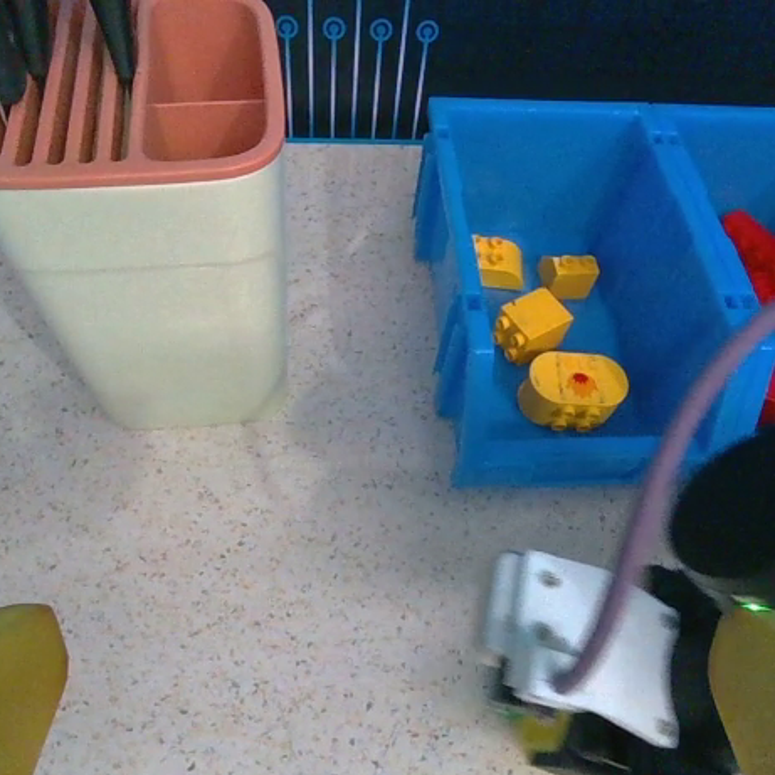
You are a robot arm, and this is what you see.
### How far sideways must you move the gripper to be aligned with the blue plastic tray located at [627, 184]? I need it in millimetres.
I'd say 163 mm to the right.

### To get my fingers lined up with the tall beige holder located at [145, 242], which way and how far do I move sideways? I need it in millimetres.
100 mm to the left to line up with the tall beige holder.

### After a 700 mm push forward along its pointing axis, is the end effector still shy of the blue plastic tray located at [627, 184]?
no

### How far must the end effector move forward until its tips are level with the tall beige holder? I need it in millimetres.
Estimated 201 mm.

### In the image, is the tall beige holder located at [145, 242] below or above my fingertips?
The tall beige holder located at [145, 242] appears above the fingertips in the image.

